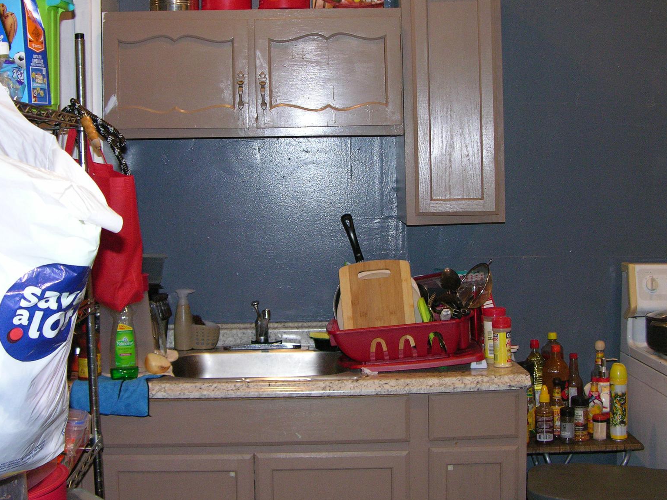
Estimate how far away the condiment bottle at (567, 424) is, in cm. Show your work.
Edge pixels: (567, 406), (567, 442)
True size ≈ 11.1 cm
Size in the image = 442 - 406 = 36 px
Focal length ≈ 900 px
Depth = focal length × true size / size in the image = 900 × 11.1 / 36 = 277.5 cm
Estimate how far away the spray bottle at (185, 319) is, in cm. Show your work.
Edge pixels: (184, 288), (182, 350)
True size ≈ 20.7 cm
Size in the image = √((184 - 182)² + (350 - 288)²) = 62 px
Depth = focal length × true size / size in the image = 900 × 20.7 / 62 = 300.5 cm
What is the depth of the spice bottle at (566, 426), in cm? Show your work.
Edge pixels: (567, 406), (566, 442)
True size ≈ 11.0 cm
Size in the image = √((567 - 566)² + (442 - 406)²) = 36 px
Depth = focal length × true size / size in the image = 900 × 11.0 / 36 = 275.0 cm
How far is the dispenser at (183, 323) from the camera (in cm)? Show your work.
Edge pixels: (184, 288), (182, 350)
True size ≈ 20.6 cm
Size in the image = √((184 - 182)² + (350 - 288)²) = 62 px
Depth = focal length × true size / size in the image = 900 × 20.6 / 62 = 299.0 cm
